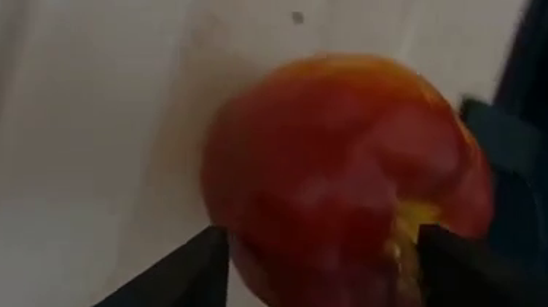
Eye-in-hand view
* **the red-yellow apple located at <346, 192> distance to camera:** 103 millimetres
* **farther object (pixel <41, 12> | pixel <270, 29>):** Pixel <270, 29>
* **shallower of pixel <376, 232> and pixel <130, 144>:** Pixel <376, 232>
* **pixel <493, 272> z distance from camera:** 76 millimetres
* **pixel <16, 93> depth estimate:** 146 millimetres
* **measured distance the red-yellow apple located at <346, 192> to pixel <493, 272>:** 36 millimetres
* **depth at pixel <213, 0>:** 164 millimetres
